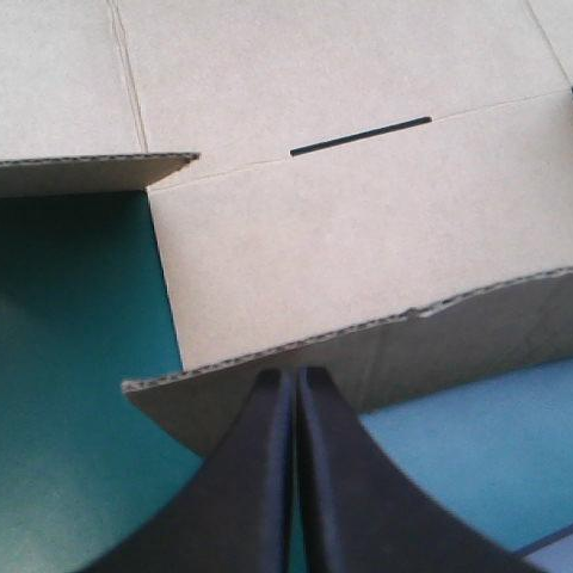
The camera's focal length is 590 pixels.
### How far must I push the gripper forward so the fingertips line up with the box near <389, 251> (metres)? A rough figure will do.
0.12 m

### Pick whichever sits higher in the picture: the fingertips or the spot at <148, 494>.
the fingertips

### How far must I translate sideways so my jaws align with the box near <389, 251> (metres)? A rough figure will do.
right 0.04 m

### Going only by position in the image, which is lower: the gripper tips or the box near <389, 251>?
the gripper tips

